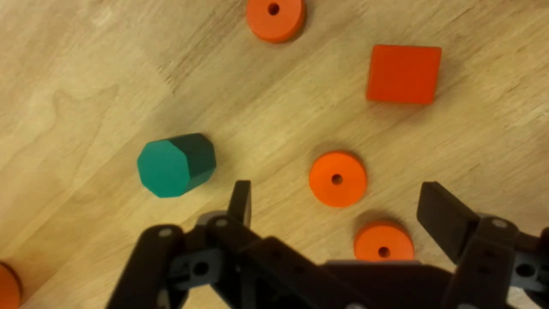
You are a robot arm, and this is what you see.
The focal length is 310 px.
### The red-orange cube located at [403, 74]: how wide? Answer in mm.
33

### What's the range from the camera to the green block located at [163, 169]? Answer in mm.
200

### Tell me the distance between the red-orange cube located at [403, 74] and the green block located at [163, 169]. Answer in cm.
15

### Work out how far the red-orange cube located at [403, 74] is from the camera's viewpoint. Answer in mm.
161

